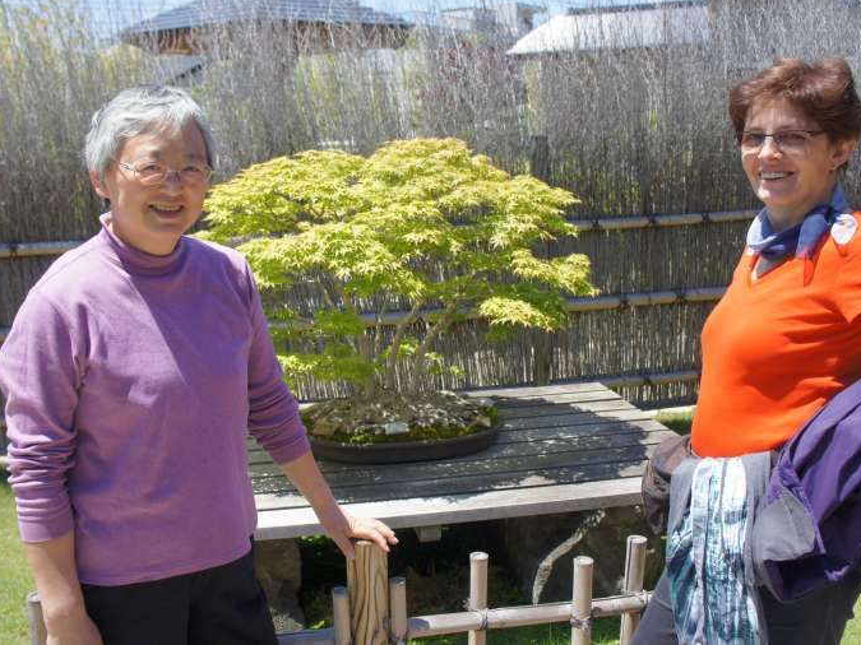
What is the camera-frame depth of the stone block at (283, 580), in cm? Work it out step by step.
Edge pixels: (277, 539), (284, 633)
True size across the view ≈ 34.8 cm
Apparent size = √((284 − 277)² + (633 − 539)²) = 94 px
Focal length ≈ 860 px
Depth = focal length × true size ÷ apparent size = 860 × 34.8 ÷ 94 = 318.4 cm
